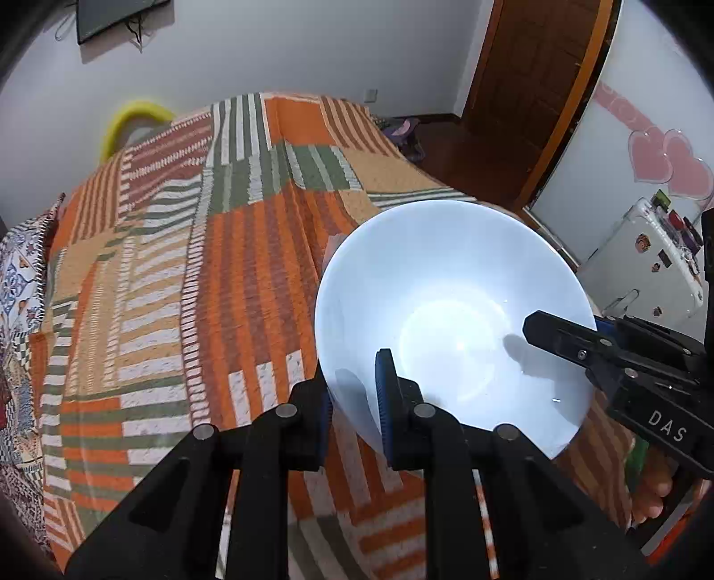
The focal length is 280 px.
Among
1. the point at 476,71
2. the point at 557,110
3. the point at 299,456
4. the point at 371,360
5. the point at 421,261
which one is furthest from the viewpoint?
the point at 476,71

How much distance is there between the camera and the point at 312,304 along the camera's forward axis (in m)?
0.189

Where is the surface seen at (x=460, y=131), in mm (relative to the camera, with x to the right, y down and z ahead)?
(804, -1234, 1795)

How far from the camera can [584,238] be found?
35.84 inches

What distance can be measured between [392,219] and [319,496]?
16.2 centimetres

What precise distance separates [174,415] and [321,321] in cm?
15.9

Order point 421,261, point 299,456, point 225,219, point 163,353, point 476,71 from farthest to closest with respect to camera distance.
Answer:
point 476,71, point 225,219, point 163,353, point 421,261, point 299,456

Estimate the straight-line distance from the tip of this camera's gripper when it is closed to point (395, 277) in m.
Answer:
0.051

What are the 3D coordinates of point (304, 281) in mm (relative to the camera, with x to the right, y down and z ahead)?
(-40, -5, 203)

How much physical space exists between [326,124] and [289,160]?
173 millimetres

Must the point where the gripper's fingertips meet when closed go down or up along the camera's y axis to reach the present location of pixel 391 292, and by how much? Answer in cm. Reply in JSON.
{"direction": "up", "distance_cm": 3.3}

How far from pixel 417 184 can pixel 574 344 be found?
1.006ft

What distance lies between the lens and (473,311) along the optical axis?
0.163 meters

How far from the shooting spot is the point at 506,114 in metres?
1.403

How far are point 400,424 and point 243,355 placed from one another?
143 mm

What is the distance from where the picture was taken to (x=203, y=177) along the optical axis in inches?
12.52

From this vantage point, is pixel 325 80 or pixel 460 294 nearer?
pixel 460 294

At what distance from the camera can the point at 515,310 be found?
155 millimetres

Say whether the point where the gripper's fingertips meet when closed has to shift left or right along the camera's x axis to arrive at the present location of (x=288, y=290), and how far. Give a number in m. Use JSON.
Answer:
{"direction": "left", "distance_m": 0.052}

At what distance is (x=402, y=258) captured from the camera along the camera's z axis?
0.497ft

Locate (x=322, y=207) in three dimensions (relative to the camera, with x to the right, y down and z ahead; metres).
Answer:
(-0.037, -0.084, 0.273)

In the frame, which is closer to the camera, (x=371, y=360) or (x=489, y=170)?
(x=371, y=360)

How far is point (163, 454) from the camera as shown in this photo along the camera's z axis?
5.50 inches

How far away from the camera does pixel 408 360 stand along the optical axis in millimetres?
147

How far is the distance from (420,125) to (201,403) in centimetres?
211.9

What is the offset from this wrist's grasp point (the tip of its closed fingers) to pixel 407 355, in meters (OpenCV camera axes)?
(0.028, 0.003, 0.018)
